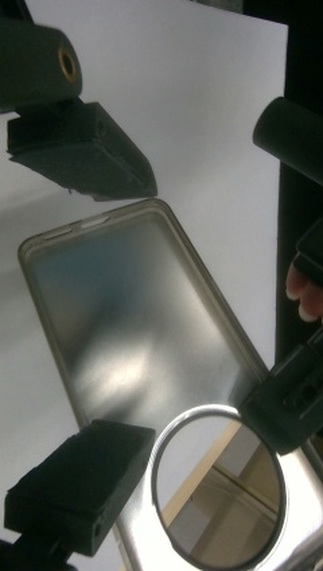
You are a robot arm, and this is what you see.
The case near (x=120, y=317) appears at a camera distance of 13.6 cm.
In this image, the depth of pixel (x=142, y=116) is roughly 21.7 cm.
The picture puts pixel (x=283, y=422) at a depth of 10.9 cm.
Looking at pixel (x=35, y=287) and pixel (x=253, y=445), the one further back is pixel (x=253, y=445).
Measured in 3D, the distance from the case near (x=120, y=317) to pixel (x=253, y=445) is 205.8 cm.
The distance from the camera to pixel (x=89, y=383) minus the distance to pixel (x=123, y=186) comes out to 4.3 cm.
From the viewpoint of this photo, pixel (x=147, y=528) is 10.0 cm away.
